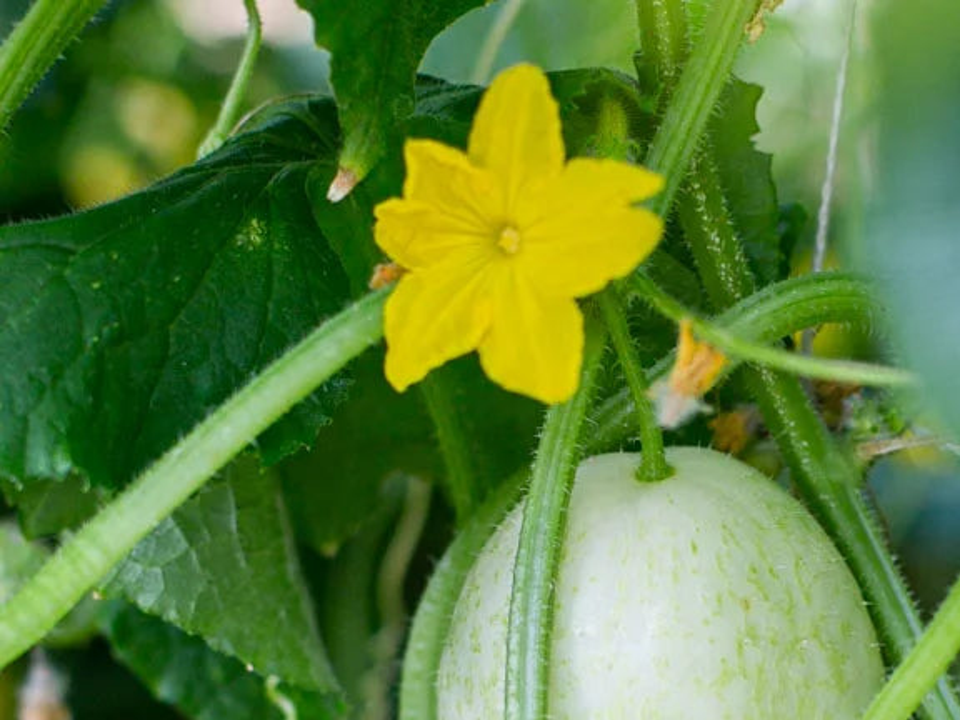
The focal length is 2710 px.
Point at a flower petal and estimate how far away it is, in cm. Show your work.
Position in the image: (589, 225)
Edges: (530, 279), (647, 170)
Span in the image = sqrt((647 - 530)^2 + (279 - 170)^2) = 160 px
Physical span ≈ 2.1 cm
Depth = focal length * physical span / span in the image = 2710 * 2.1 / 160 = 35.6 cm
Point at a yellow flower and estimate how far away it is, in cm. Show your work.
Position in the image: (509, 245)
Edges: (402, 389), (545, 75)
Span in the image = sqrt((545 - 402)^2 + (389 - 75)^2) = 345 px
Physical span ≈ 4.5 cm
Depth = focal length * physical span / span in the image = 2710 * 4.5 / 345 = 35.3 cm
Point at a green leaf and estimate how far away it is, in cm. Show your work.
Position in the image: (232, 579)
Edges: (179, 509), (324, 692)
Span in the image = sqrt((324 - 179)^2 + (692 - 509)^2) = 233 px
Physical span ≈ 3.8 cm
Depth = focal length * physical span / span in the image = 2710 * 3.8 / 233 = 44.2 cm
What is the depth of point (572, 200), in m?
0.353
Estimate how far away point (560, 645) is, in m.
0.382
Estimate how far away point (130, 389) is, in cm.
39.2
